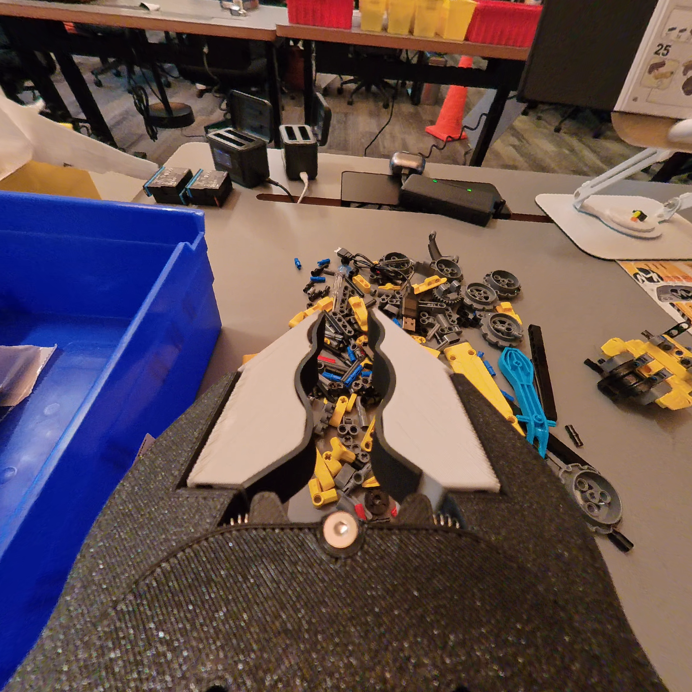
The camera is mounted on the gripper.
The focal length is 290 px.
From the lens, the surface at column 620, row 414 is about 23.9 centimetres away.
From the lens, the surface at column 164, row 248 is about 20.6 centimetres away.
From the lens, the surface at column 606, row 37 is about 24.8 centimetres away.
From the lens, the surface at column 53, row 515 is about 9.8 centimetres away.
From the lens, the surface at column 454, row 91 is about 246.9 centimetres away.
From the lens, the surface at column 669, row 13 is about 23.9 centimetres away.
